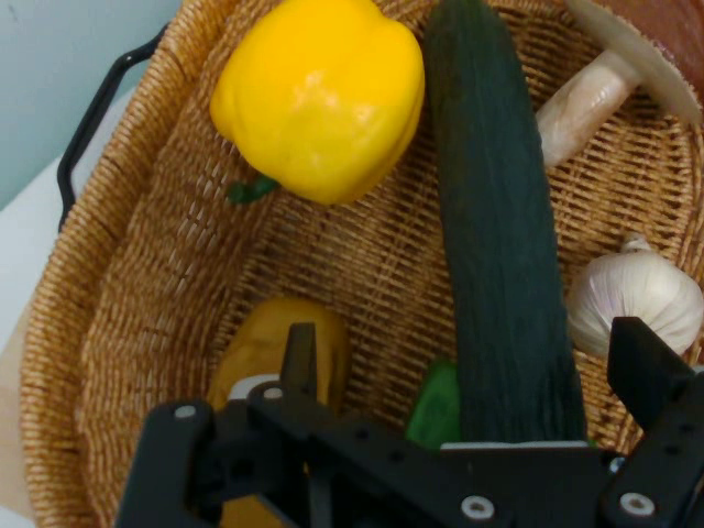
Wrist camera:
estimated depth of point [653, 238]: 0.30 m
Distance (the yellowish-orange rounded vegetable seen at [270, 363], point [526, 194]): 0.11 m
pale-stemmed brown mushroom position in the image: [617, 83]
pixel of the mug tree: no mug tree in view
point [152, 250] distance to camera: 0.27 m
pixel of the white garlic bulb: [635, 299]
